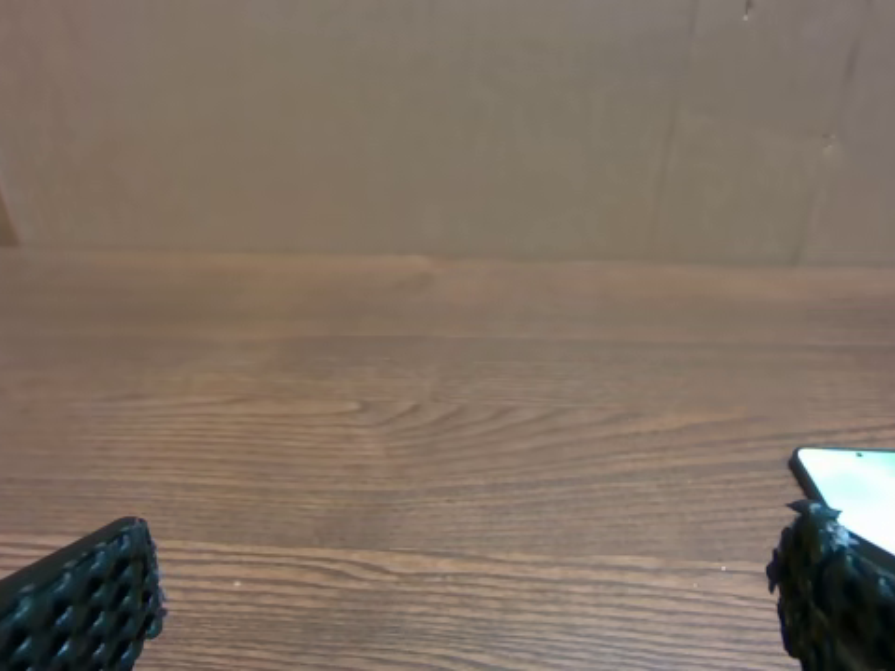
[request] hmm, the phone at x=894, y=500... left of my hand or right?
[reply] Going by the photo, right.
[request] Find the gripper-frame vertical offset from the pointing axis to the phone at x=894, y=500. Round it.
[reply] The gripper should go 6 inches down.
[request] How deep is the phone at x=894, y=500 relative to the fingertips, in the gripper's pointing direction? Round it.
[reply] 7 inches more.
